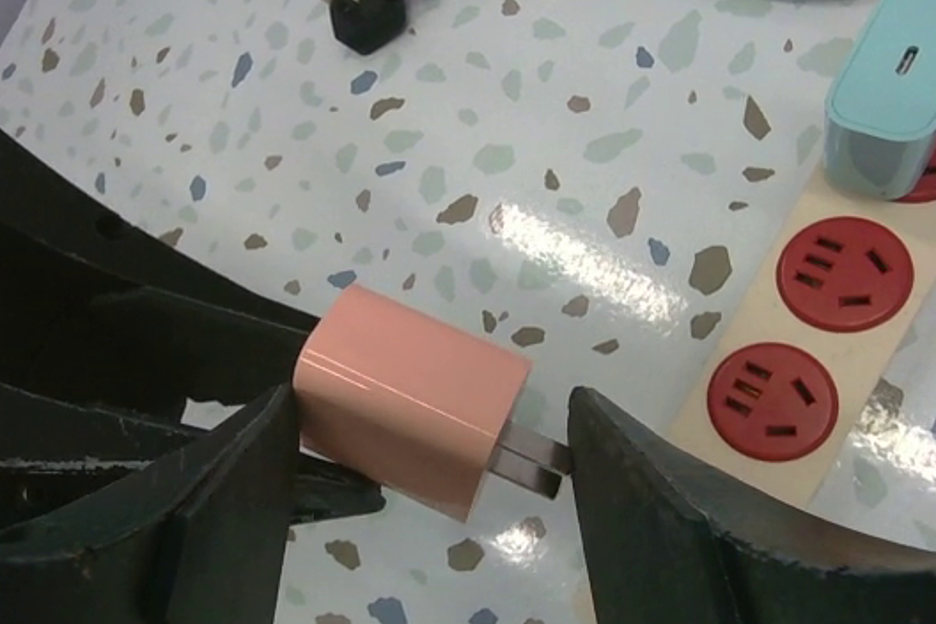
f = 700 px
Project the centers of the strip at [796, 339] and the plug at [410, 399] onto the image's horizontal axis. Which end of the resulting interval, right or left, comes from the strip at [796, 339]? Answer: right
If a wipe transition reveals the image starting from the right edge, is the gripper revealed after or before the strip at [796, 339]? Answer: after
Suppose scene points in front of the lens get negative z values. Which object's z is the minimum of the two, the strip at [796, 339] or the plug at [410, 399]? Answer: the strip
